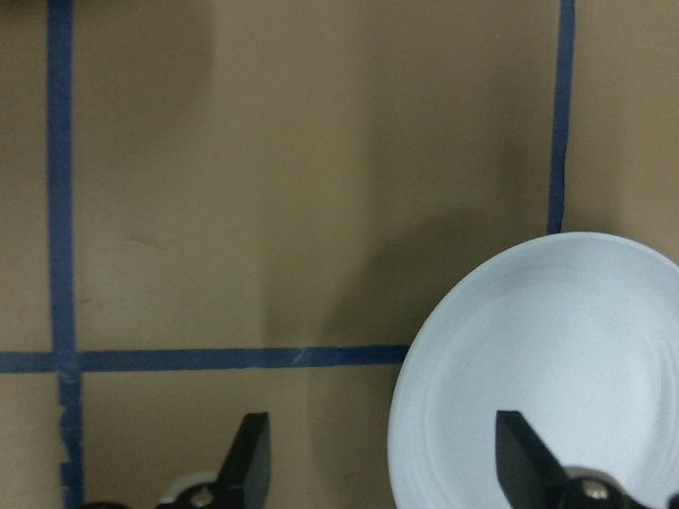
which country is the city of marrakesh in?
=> marrakesh is in morocco.
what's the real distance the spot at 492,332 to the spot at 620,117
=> Roughly 141 millimeters.
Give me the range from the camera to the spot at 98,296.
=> Estimated at 223 millimeters.
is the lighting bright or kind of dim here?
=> it's kind of dim, with soft shadows on the surface.
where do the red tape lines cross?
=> the tape is blue, not red; it crosses on the left
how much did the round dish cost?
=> i can't tell what it cost from a photo.
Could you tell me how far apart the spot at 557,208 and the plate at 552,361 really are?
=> Best guess: 84 millimeters.
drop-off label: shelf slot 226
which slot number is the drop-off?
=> slot 226
